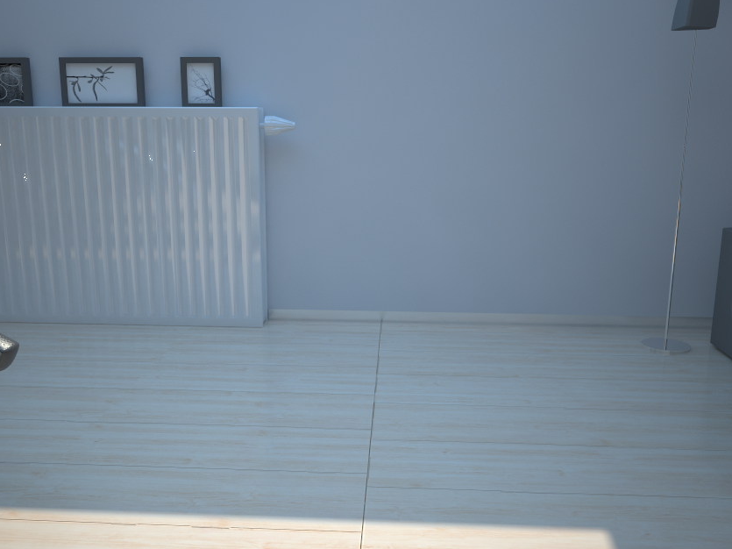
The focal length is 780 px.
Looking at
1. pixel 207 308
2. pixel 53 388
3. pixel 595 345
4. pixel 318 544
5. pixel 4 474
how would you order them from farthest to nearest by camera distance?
pixel 207 308 > pixel 595 345 > pixel 53 388 > pixel 4 474 > pixel 318 544

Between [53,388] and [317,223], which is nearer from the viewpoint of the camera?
[53,388]

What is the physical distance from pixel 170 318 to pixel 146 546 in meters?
1.57

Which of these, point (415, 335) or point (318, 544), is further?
point (415, 335)

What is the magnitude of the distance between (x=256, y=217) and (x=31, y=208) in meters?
0.83

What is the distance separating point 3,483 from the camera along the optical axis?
63.9 inches

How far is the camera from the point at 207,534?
4.70 feet

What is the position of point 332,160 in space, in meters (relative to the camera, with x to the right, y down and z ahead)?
(-0.12, -0.42, 2.88)

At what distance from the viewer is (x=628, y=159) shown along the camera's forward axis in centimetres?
283

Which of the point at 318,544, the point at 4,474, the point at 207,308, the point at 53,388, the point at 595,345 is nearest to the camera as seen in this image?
the point at 318,544

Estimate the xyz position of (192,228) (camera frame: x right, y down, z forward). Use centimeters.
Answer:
(-63, -17, 283)

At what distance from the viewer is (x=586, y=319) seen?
9.69 ft

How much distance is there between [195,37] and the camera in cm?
281

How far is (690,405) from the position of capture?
2.13 meters

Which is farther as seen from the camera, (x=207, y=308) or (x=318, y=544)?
(x=207, y=308)

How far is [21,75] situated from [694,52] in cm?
231

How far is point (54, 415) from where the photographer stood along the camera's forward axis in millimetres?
2007

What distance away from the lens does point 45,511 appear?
4.95ft

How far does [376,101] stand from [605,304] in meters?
1.14

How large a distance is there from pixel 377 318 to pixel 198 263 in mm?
707

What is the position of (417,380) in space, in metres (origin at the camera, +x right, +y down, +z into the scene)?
(0.15, 0.32, 2.32)

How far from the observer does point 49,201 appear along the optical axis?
283 centimetres

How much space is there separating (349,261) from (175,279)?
65 cm
